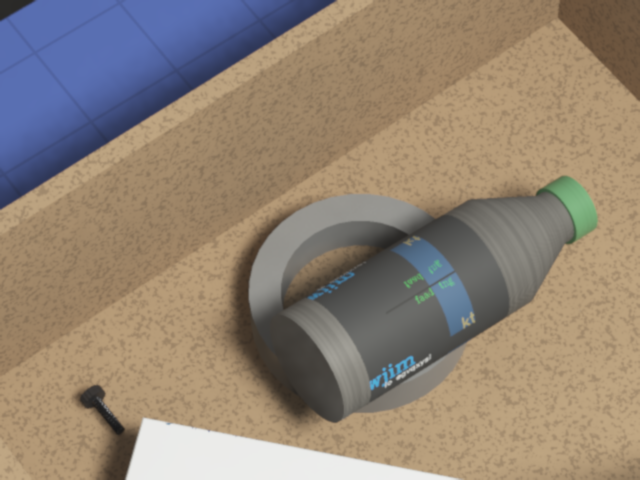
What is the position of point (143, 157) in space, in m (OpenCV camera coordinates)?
(-0.079, -0.037, 1.146)

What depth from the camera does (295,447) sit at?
114.9 cm

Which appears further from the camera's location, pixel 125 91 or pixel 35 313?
pixel 125 91

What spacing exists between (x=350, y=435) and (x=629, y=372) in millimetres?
136

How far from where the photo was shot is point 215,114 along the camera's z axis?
3.802ft

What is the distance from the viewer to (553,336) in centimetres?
122.0

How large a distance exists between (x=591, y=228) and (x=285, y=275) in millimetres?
147

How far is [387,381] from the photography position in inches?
44.82

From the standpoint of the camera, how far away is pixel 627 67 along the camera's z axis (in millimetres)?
1276

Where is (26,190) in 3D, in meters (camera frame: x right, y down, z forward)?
(-0.146, -0.025, 1.267)

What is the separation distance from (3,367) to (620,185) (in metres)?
0.315

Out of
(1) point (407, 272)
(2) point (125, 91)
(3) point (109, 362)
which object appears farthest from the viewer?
(2) point (125, 91)

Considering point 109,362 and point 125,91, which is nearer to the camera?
point 109,362

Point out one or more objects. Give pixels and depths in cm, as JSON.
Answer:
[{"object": "bottle", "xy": [425, 296], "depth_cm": 113.9}]

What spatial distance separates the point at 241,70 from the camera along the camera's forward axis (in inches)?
45.57

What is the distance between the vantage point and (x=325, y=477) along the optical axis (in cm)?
114.1

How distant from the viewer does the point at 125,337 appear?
1.222 meters

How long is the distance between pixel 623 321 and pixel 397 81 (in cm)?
16.1
